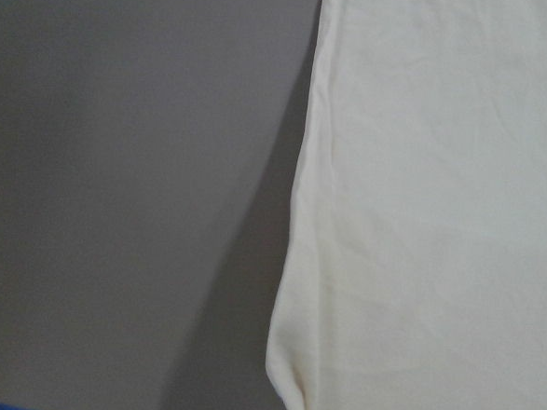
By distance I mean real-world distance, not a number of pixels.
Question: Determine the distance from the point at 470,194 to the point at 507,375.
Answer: 4.0 inches

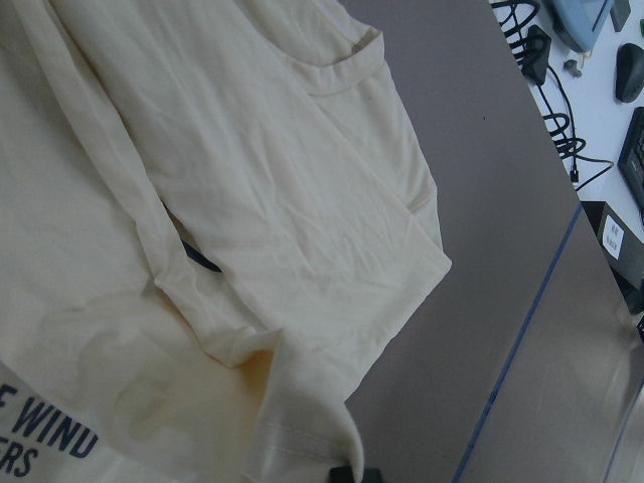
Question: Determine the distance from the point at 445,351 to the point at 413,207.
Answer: 5.6 inches

